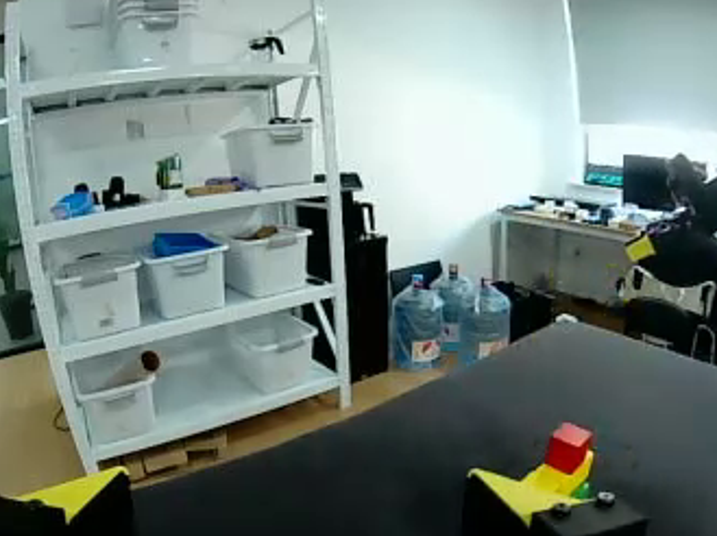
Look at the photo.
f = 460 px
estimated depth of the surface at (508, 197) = 10 ft
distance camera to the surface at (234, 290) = 6 ft
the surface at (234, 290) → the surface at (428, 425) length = 4 ft
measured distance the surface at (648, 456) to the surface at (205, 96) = 7 ft
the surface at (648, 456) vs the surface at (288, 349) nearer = the surface at (648, 456)
